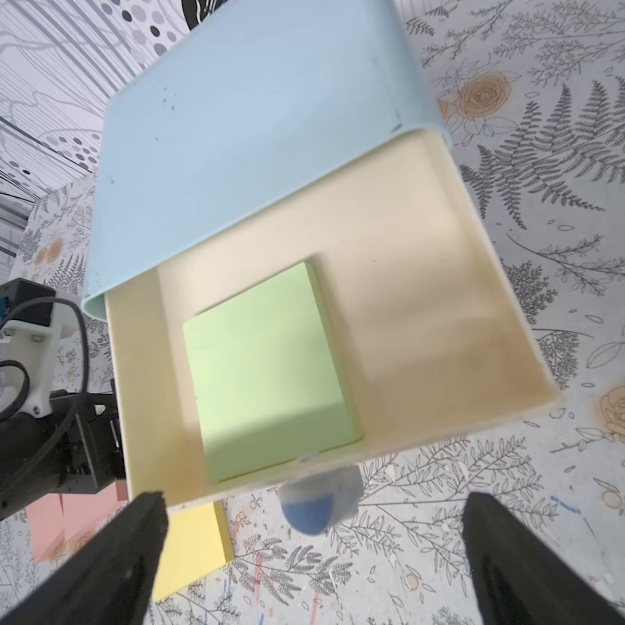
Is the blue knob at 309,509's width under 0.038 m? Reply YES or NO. YES
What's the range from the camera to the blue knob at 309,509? Looks like 12.1 cm.
